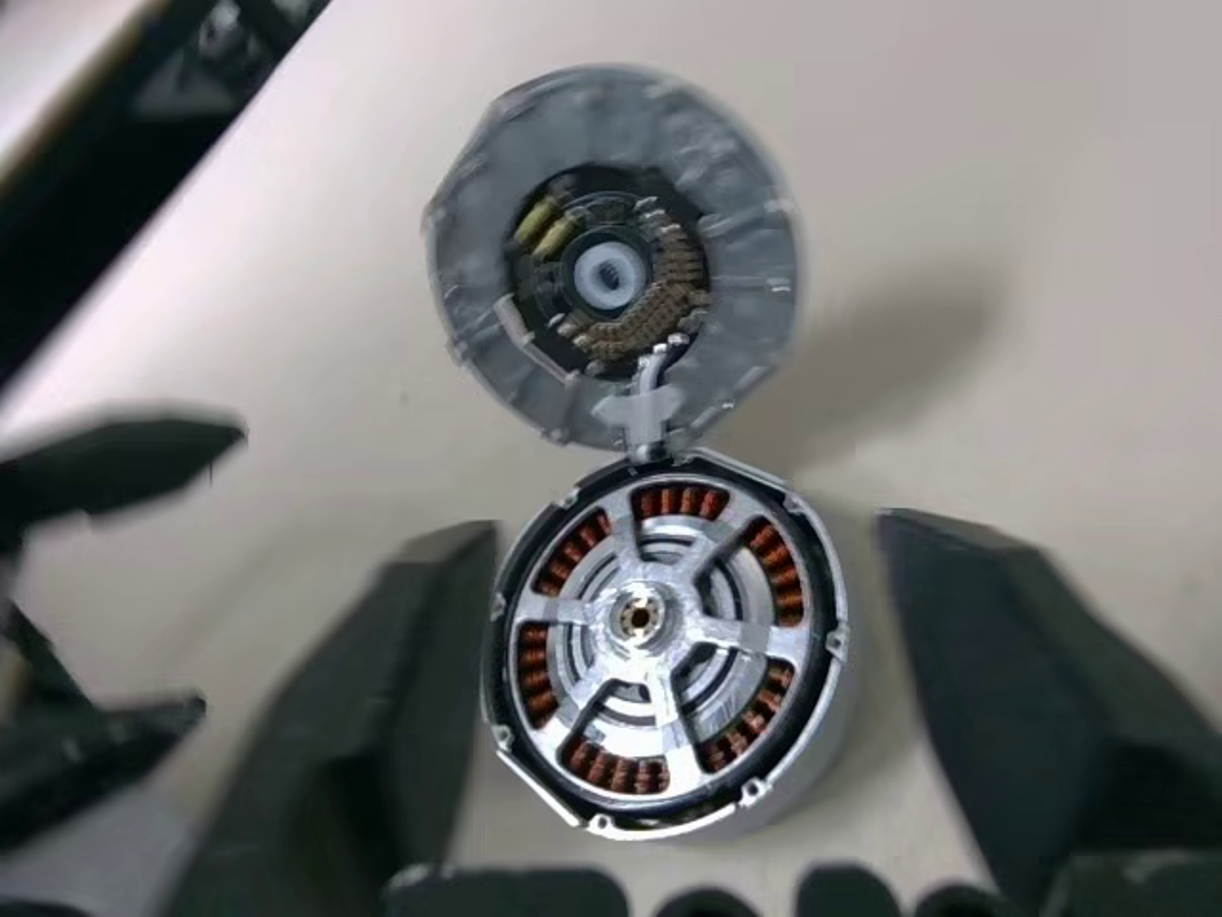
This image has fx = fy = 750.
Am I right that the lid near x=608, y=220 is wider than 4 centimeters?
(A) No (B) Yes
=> (B)
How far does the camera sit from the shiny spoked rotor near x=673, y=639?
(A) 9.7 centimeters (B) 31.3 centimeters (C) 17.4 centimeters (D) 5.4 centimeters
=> (C)
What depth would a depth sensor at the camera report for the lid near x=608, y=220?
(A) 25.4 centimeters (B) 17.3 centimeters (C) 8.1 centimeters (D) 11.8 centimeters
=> (B)
